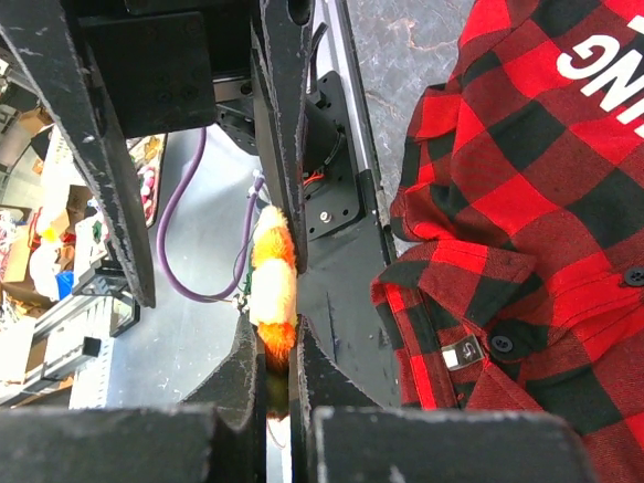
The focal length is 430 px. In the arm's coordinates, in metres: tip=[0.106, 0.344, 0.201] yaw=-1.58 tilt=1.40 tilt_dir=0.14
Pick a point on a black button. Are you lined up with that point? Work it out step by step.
Black button: at (635, 275)
Spot straight below the gripper: (473, 396)
Offset right in the picture: about 0.100 m
Offset up in the picture: about 0.052 m
Picture right, in the arm's axes = (cos(yaw), sin(yaw)) = (cos(-1.58), sin(-1.58)) = (-0.009, -1.000)
Picture up, in the arm's axes = (-sin(yaw), cos(yaw)) = (1.000, -0.009)
Move = offset right * picture right + offset up * picture up = 0.100 * (-0.009, -1.000) + 0.052 * (1.000, -0.009) = (0.051, -0.100) m
Goal = tip + move = (0.106, 0.344) + (0.051, -0.100) = (0.157, 0.244) m
Distance to move = sqrt(0.051^2 + (-0.100)^2) = 0.112 m
Lined up (within 0.02 m)? 0.112 >= 0.02, so no
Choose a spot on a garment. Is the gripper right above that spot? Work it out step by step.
Garment: at (519, 198)
Spot straight below the gripper: (473, 396)
Offset right in the picture: about 0.058 m
Offset up in the picture: about 0.120 m
Picture right, in the arm's axes = (cos(yaw), sin(yaw)) = (cos(-1.58), sin(-1.58)) = (-0.009, -1.000)
Picture up, in the arm's axes = (-sin(yaw), cos(yaw)) = (1.000, -0.009)
Move = offset right * picture right + offset up * picture up = 0.058 * (-0.009, -1.000) + 0.120 * (1.000, -0.009) = (0.119, -0.059) m
Goal = tip + move = (0.106, 0.344) + (0.119, -0.059) = (0.225, 0.285) m
Distance to move = sqrt(0.119^2 + (-0.059)^2) = 0.133 m
Lined up (within 0.02 m)? 0.133 >= 0.02, so no
